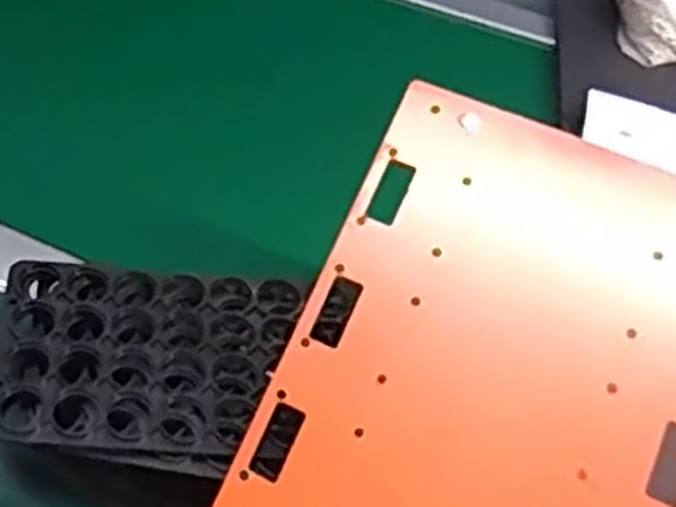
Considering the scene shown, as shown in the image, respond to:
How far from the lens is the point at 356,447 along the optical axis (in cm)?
39.5

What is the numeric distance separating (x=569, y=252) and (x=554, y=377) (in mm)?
54

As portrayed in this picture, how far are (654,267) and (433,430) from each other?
114 mm

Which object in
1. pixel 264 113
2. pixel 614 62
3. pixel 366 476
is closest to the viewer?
pixel 366 476

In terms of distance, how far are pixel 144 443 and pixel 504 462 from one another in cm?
14.4

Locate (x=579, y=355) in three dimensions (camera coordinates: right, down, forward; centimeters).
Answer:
(9.2, 3.9, 41.2)

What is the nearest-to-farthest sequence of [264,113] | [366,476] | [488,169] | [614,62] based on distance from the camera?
[366,476], [488,169], [614,62], [264,113]

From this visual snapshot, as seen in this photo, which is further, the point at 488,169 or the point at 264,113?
the point at 264,113

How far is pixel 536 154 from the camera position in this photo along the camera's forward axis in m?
0.439

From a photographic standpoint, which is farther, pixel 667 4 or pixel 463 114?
pixel 667 4

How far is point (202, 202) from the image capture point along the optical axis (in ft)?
3.057

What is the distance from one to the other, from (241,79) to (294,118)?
0.065 meters

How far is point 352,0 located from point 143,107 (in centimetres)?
23.2

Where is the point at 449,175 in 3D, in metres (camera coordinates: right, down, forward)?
(0.047, -0.036, 0.433)

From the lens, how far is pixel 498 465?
397 mm

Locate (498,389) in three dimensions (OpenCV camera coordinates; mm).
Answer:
(61, 53, 407)

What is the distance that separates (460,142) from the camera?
43.8 centimetres

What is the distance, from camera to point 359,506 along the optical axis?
0.389 metres

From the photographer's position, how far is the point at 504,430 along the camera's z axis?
0.402 meters

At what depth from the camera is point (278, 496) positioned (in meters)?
0.388

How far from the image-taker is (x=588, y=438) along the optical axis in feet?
1.314

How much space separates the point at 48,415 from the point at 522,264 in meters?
0.212
